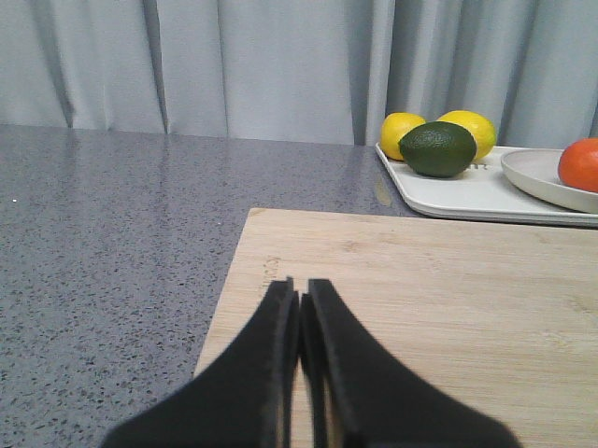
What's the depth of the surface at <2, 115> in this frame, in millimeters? 676
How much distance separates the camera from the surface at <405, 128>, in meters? 0.584
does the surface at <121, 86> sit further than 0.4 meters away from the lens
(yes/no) Yes
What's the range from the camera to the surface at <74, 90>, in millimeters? 661
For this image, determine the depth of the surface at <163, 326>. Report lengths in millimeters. 259
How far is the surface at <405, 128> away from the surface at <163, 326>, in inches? 16.6
